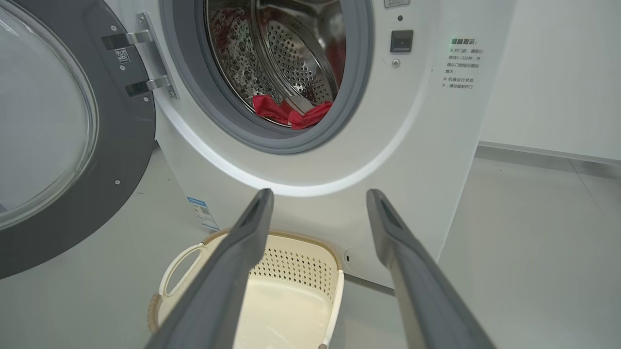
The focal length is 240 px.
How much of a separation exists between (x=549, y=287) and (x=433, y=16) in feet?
1.892

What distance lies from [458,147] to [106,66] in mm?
492

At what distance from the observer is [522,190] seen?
707 mm

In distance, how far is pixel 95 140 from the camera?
0.342m

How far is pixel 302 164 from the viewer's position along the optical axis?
400mm

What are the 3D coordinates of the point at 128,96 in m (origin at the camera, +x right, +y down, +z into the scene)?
(-0.287, -0.153, 0.364)

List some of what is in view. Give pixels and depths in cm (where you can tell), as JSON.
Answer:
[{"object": "drum", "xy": [301, 63], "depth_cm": 68.0}, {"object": "clothes", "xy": [286, 112]}]

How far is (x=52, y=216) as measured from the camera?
0.320m

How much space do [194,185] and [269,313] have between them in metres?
0.329

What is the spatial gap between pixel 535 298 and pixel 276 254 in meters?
0.531

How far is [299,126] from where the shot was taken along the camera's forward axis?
434 millimetres

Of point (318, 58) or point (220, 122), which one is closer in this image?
point (220, 122)

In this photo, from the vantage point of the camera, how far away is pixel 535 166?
0.792m

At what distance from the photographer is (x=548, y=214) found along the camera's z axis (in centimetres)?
61.7

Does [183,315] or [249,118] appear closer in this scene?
[183,315]

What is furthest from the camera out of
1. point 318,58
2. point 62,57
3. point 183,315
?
point 318,58

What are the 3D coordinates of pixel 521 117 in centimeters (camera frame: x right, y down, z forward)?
(65.3, -23.2, 70.2)

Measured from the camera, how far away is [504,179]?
0.759 metres
